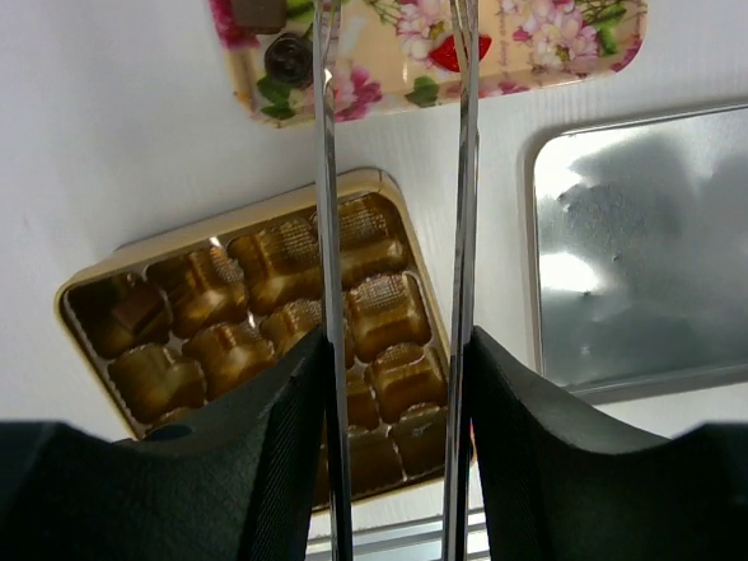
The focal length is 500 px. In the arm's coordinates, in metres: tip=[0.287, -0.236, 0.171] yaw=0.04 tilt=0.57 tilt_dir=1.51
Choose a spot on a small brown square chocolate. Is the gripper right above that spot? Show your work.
Small brown square chocolate: pixel (258, 12)
Going straight down, the gripper lands at: (384, 238)
Error right in the picture ≈ -0.058 m
Error up in the picture ≈ 0.111 m
Picture right, in the arm's axes = (cos(yaw), sin(yaw)) = (cos(0.04), sin(0.04)) = (0.999, 0.040)
Picture up, in the arm's axes = (-sin(yaw), cos(yaw)) = (-0.040, 0.999)
Move = error right × picture right + error up × picture up = -0.058 × (0.999, 0.040) + 0.111 × (-0.040, 0.999) = (-0.062, 0.109) m
Target = tip + move = (0.287, -0.236) + (-0.062, 0.109) = (0.225, -0.127) m
Distance to move = √((-0.062)² + 0.109²) = 0.125 m
Lined up (within 0.02 m)? 0.125 ≥ 0.02, so no
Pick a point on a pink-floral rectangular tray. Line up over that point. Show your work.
Pink-floral rectangular tray: pixel (555, 27)
Going straight down, the gripper lands at: (384, 238)
Error right in the picture ≈ 0.091 m
Error up in the picture ≈ 0.109 m
Picture right, in the arm's axes = (cos(yaw), sin(yaw)) = (cos(0.04), sin(0.04)) = (0.999, 0.040)
Picture up, in the arm's axes = (-sin(yaw), cos(yaw)) = (-0.040, 0.999)
Move = error right × picture right + error up × picture up = 0.091 × (0.999, 0.040) + 0.109 × (-0.040, 0.999) = (0.087, 0.113) m
Target = tip + move = (0.287, -0.236) + (0.087, 0.113) = (0.374, -0.123) m
Distance to move = √(0.087² + 0.113²) = 0.143 m
Lined up before the move (within 0.02 m)? 0.143 ≥ 0.02, so no
